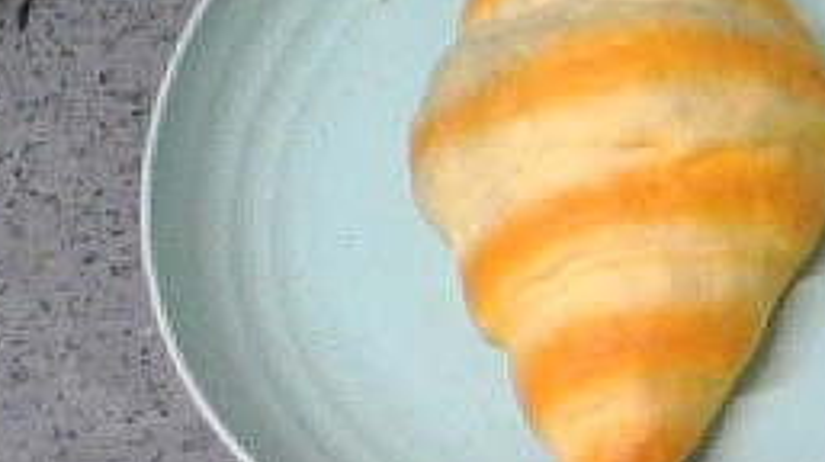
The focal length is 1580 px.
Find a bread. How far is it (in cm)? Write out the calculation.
Location: (633, 129)
Opposite edges: (440, 62), (797, 265)
Apparent span = √((797 − 440)² + (265 − 62)²) = 411 px
Real span ≈ 7.6 cm
Distance = focal length × real span ÷ apparent span = 1580 × 7.6 ÷ 411 = 29.2 cm
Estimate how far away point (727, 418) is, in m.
0.286
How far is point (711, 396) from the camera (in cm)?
27.1
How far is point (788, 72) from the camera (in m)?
0.275
